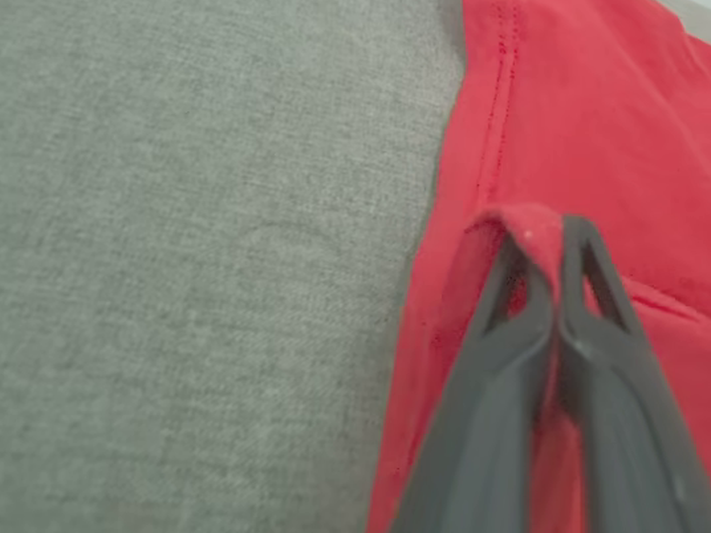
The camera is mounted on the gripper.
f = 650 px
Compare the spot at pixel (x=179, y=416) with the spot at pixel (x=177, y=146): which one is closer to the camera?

spot at pixel (x=179, y=416)

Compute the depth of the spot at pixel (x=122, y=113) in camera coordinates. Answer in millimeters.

168

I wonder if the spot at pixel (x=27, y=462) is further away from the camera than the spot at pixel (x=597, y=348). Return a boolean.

true

